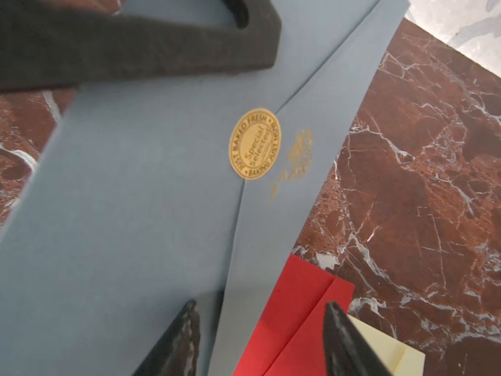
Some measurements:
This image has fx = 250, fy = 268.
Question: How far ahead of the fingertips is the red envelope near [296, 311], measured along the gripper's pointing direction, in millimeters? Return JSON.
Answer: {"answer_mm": 70}

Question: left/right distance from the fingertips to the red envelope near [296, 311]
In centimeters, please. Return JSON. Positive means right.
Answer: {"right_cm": 3}

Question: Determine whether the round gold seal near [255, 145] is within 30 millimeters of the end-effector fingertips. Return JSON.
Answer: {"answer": false}

